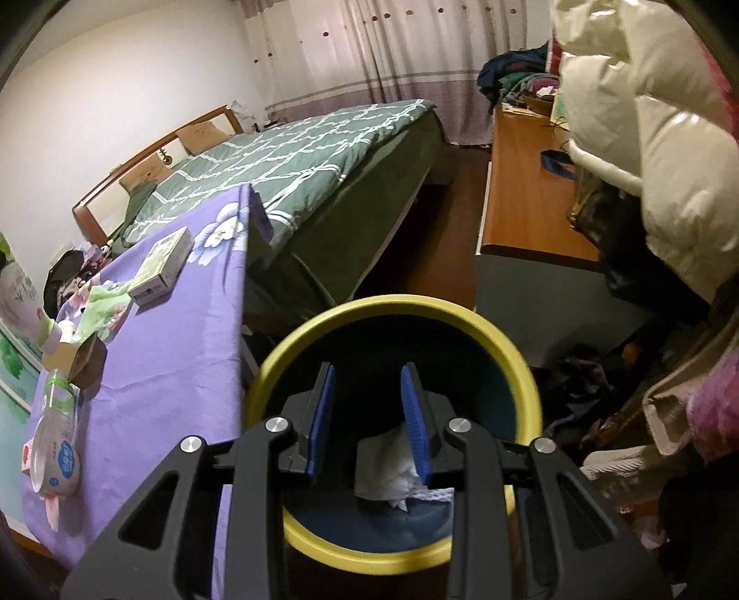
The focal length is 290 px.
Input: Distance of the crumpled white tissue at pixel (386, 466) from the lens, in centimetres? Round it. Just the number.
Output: 34
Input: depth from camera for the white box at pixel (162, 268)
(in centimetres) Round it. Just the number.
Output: 28
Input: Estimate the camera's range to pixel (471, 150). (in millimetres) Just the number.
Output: 2302
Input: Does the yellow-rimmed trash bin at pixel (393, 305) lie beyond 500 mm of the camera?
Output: No.
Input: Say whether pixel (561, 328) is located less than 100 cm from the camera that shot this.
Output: Yes.
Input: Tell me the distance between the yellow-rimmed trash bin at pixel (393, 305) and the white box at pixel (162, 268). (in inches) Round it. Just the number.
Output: 11
